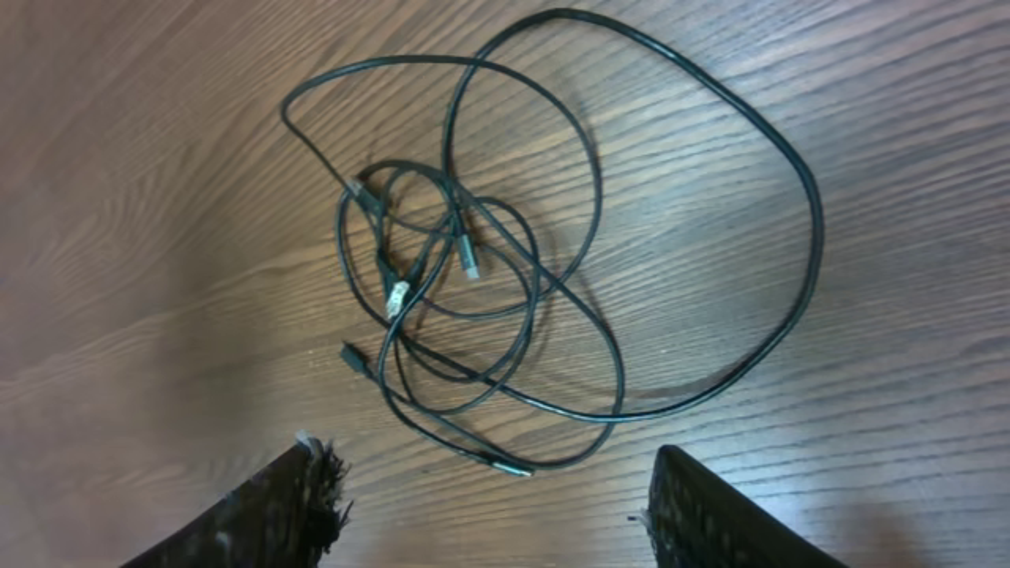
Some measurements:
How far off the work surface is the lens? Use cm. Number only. 29.5
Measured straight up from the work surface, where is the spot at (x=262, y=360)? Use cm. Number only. 0.0
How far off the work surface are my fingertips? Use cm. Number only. 22.0
